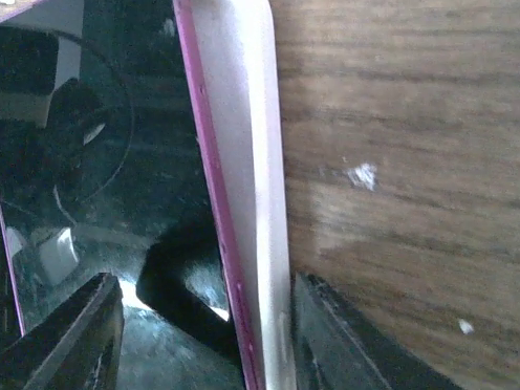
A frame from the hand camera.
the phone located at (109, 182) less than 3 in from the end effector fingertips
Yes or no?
Yes.
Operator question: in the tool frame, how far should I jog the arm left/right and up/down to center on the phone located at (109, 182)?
1.0 in left and 0.8 in up.
